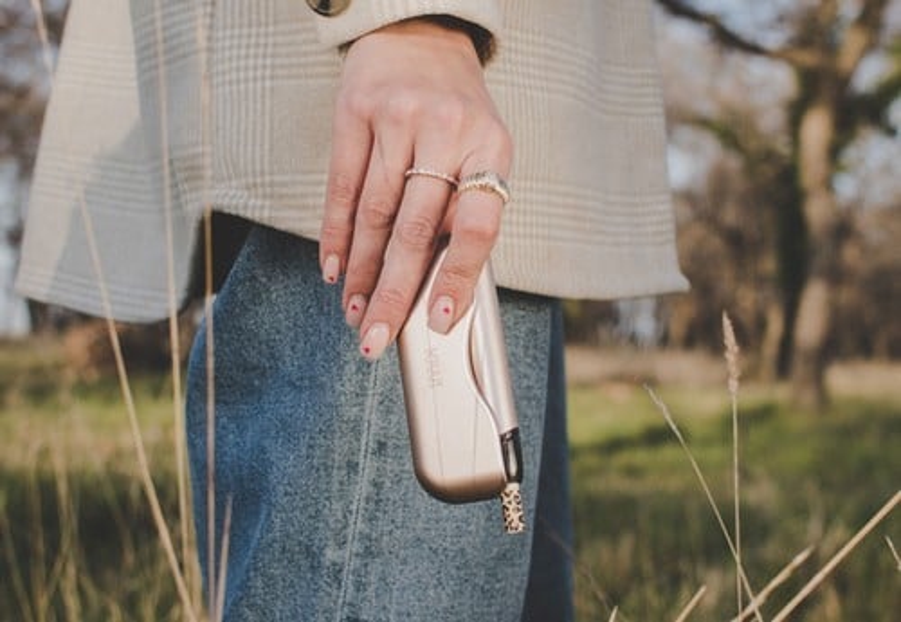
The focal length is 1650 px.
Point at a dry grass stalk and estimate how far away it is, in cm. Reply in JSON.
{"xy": [734, 431], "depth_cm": 94.4}
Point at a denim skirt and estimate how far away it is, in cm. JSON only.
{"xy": [357, 464], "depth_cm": 88.2}
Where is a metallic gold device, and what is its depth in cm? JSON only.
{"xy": [464, 402], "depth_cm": 81.3}
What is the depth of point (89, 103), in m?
1.122
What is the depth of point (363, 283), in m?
0.809
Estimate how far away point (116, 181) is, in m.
1.101
